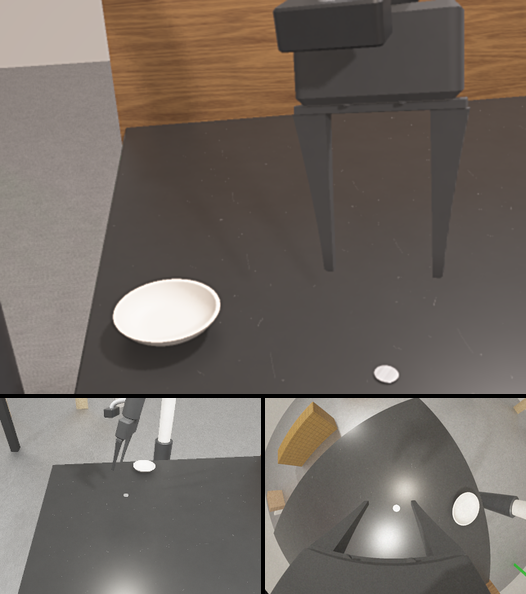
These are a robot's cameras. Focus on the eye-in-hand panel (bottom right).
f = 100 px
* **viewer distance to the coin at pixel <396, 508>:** 26.9 centimeters
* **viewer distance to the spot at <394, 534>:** 28.1 centimeters
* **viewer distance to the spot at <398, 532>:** 27.8 centimeters
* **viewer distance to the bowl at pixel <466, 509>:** 24.4 centimeters
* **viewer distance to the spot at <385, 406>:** 84.2 centimeters
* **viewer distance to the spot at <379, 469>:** 26.6 centimeters
